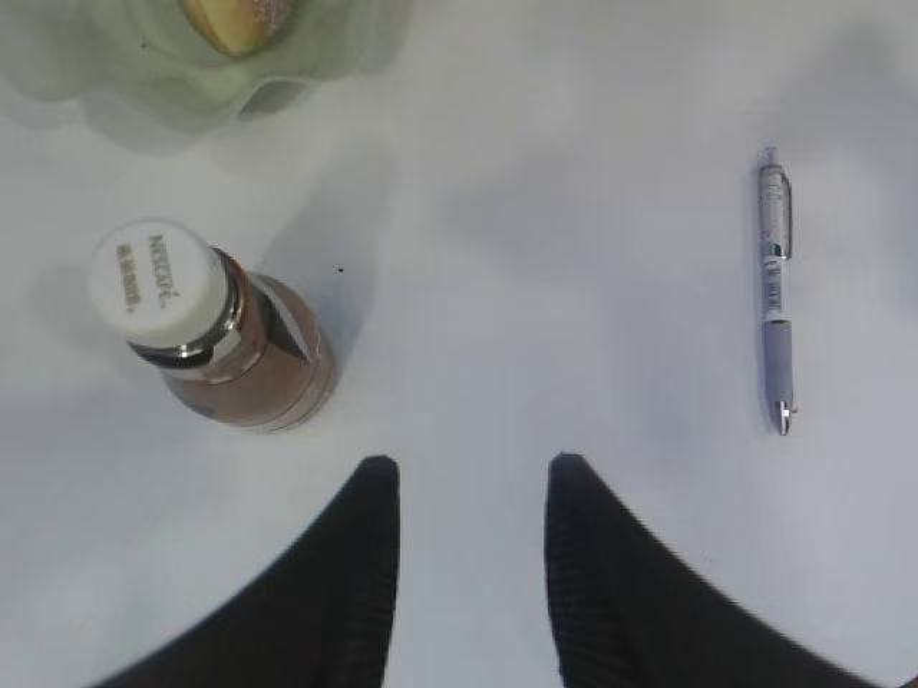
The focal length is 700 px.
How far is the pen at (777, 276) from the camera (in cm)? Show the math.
Actual size ≈ 15.1 cm
Endpoints: (774, 148), (782, 434)
Apparent size = sqrt((782 - 774)^2 + (434 - 148)^2) = 286 px
Depth = focal length * actual size / apparent size = 700 * 15.1 / 286 = 37.0 cm
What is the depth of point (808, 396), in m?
0.35
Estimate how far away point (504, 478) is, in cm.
33.5
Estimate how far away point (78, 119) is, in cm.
36.7
